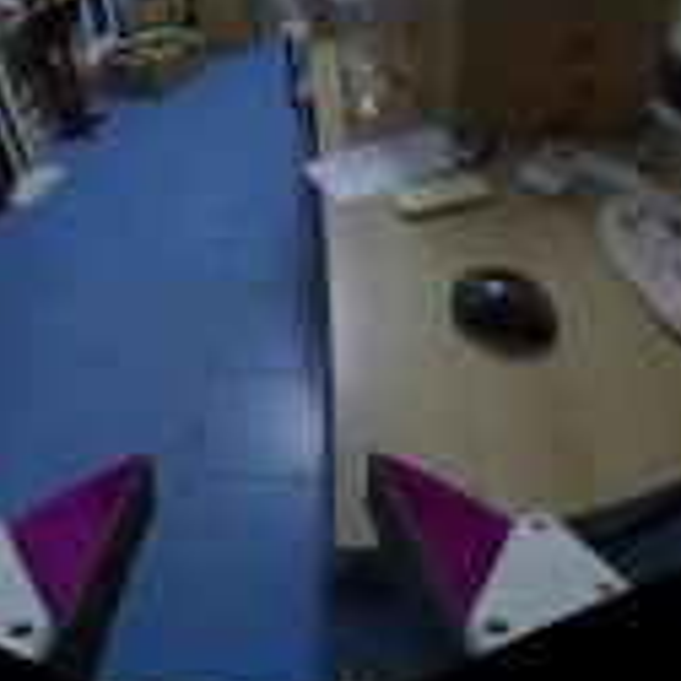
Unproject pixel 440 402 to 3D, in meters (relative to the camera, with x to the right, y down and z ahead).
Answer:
(0.080, 0.050, 0.369)

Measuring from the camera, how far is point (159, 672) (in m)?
0.774

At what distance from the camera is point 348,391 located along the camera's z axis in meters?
0.374

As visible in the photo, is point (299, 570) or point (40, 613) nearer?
point (40, 613)

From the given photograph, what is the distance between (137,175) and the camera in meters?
1.816

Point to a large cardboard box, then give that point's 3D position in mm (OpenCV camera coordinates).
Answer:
(510, 13), at (238, -390, 459)

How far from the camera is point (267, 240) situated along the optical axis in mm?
1566

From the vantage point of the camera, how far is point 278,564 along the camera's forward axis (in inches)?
37.67

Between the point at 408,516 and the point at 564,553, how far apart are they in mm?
48

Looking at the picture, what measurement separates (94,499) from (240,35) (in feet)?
10.763

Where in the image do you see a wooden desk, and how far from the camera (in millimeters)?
(456,408), 366 millimeters

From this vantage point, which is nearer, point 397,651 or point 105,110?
point 397,651

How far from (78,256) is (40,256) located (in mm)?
177

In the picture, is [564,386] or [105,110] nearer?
[564,386]

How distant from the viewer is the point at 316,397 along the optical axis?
1.215 m

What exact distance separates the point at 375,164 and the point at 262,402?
2.552 feet

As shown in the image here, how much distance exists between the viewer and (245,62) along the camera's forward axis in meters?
2.602

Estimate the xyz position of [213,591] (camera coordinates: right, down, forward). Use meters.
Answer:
(-0.247, 0.562, 0.907)

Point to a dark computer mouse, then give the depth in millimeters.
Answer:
[499,305], 396 millimeters

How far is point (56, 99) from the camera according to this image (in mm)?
1913
